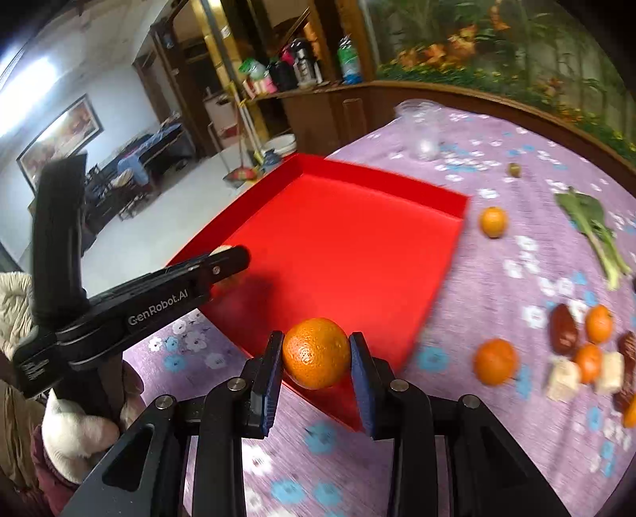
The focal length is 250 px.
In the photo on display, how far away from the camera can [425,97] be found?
3.037 ft

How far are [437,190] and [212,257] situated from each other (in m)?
0.226

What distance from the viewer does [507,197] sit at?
24.0 cm

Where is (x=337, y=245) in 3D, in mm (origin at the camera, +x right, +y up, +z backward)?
(23, 29, -240)

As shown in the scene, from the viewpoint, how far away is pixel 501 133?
356 millimetres

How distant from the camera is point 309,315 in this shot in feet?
0.655

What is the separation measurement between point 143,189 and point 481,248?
12.334 feet

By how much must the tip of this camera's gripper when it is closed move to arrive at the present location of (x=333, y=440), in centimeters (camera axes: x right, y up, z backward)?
(1.2, -7.6, -0.8)

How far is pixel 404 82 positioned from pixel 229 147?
293.0 cm

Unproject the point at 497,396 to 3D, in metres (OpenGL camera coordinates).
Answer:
(0.131, -0.087, -0.122)

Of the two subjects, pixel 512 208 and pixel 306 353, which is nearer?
pixel 306 353

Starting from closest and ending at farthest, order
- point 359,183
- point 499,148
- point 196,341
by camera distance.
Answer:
point 196,341 → point 359,183 → point 499,148

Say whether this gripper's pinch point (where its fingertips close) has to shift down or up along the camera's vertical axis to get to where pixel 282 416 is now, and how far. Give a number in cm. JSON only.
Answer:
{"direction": "down", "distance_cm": 6.7}

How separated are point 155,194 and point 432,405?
376.0cm

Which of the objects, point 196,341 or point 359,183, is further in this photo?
point 359,183

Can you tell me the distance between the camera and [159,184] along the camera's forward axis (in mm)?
2985

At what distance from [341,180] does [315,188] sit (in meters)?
0.036

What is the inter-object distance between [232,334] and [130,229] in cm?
316.7

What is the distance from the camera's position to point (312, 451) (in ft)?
0.439

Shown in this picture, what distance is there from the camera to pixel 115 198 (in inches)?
97.82

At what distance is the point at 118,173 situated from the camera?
233.8 centimetres

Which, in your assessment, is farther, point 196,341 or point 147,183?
point 147,183

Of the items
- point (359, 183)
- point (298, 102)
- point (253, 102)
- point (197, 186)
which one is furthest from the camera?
point (197, 186)

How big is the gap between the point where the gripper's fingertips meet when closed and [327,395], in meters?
0.057

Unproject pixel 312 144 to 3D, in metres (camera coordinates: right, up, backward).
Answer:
(-0.013, 0.908, -1.544)

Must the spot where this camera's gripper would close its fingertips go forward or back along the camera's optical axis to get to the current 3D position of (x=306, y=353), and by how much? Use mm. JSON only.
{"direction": "back", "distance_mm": 25}

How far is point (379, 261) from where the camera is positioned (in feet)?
0.718
